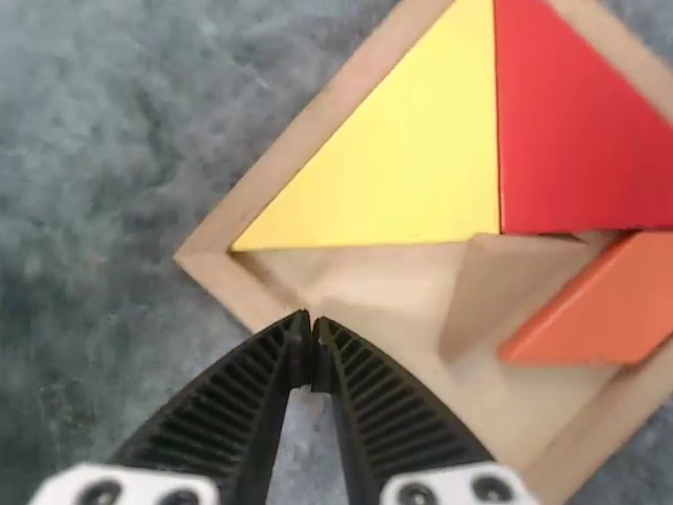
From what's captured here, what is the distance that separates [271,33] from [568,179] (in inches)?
3.47

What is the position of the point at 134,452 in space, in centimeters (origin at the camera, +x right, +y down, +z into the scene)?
(-3.3, 3.4, 8.0)

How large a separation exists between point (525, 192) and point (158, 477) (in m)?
0.105

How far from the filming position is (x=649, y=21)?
132 millimetres

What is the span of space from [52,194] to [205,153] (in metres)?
0.044

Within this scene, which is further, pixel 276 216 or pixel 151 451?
pixel 276 216

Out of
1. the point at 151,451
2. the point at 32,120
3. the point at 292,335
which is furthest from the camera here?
the point at 32,120

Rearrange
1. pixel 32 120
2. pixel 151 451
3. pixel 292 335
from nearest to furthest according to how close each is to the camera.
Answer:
pixel 151 451
pixel 292 335
pixel 32 120

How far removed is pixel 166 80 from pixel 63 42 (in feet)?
0.100

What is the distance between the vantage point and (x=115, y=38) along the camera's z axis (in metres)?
0.131

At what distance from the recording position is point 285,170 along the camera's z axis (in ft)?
0.410

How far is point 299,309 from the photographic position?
0.134 metres

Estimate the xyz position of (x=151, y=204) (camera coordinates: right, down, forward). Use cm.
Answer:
(-5.0, -1.2, 13.3)

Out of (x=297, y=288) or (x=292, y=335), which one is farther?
(x=297, y=288)

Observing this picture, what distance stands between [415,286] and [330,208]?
0.033 meters

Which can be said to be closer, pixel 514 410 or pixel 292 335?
pixel 292 335

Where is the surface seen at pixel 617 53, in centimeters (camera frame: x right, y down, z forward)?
(7.5, -5.0, 12.4)

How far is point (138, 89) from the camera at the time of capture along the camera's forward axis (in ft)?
0.432

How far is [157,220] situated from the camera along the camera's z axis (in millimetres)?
133

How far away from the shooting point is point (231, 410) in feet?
0.303

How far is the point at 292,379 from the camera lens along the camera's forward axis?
0.373 ft

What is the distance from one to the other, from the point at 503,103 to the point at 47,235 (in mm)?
128

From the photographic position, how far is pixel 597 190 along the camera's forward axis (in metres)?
0.125
